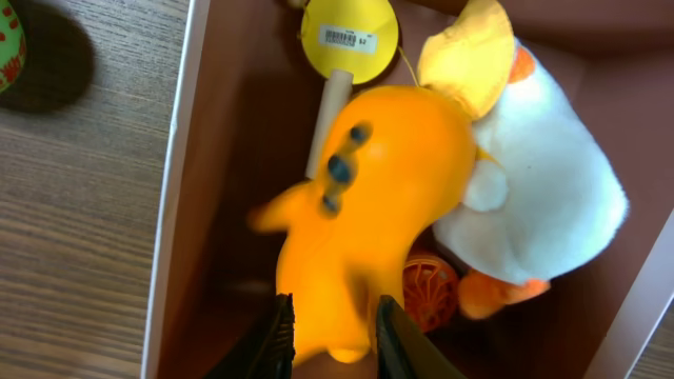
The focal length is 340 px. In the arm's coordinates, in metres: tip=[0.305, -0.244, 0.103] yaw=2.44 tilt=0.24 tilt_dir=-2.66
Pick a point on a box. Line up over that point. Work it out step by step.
Box: pixel (572, 335)
Spot straight below the gripper: (326, 250)
Offset right in the picture: about 0.118 m
Offset up in the picture: about -0.050 m
Picture right, in the arm's axes = (cos(yaw), sin(yaw)) = (cos(2.44), sin(2.44)) = (-0.764, 0.645)
Picture up, in the arm's axes = (-sin(yaw), cos(yaw)) = (-0.645, -0.764)
Move = offset right * picture right + offset up * picture up = 0.118 * (-0.764, 0.645) + (-0.050) * (-0.645, -0.764) = (-0.058, 0.114) m
Target = tip + move = (0.305, -0.244) + (-0.058, 0.114) = (0.247, -0.130) m
Length of the move = sqrt((-0.058)^2 + 0.114^2) = 0.128 m
Already lined up (within 0.02 m)? 0.128 >= 0.02, so no
